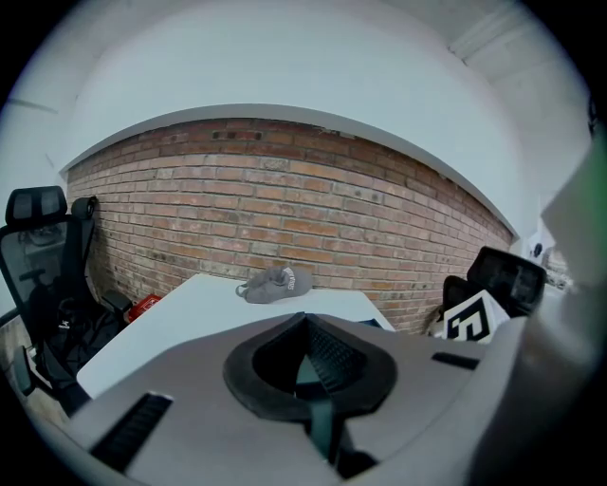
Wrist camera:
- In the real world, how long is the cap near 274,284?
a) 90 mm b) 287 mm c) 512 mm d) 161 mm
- b)
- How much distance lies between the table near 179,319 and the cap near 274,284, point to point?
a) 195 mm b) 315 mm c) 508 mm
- b)
